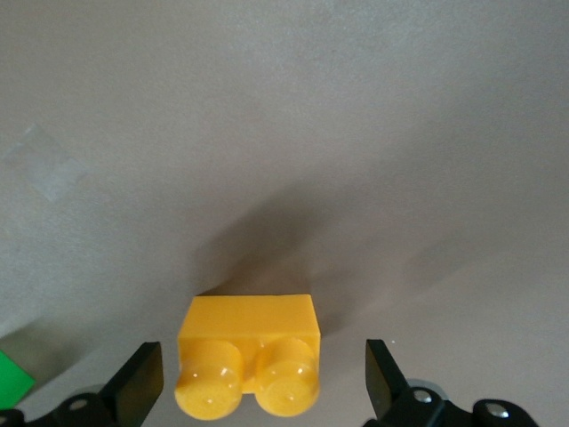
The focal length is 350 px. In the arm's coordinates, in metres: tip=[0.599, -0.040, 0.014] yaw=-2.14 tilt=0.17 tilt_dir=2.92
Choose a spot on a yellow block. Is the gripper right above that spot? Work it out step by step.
Yellow block: pixel (249, 342)
Going straight down, the gripper lands at: (265, 347)
Error right in the image ≈ -0.006 m
Error up in the image ≈ 0.010 m
Image right, in the arm's axes = (cos(yaw), sin(yaw)) = (cos(-2.14), sin(-2.14)) = (-0.539, -0.842)
Image up, in the arm's axes = (-sin(yaw), cos(yaw)) = (0.842, -0.539)
Move = error right × image right + error up × image up = -0.006 × (-0.539, -0.842) + 0.010 × (0.842, -0.539) = (0.012, 0.000) m
New position = tip + move = (0.599, -0.040) + (0.012, 0.000) = (0.611, -0.040) m
Length of the move = √(0.012² + 0.000²) = 0.012 m
Lined up (within 0.02 m)? 0.012 < 0.02, so yes
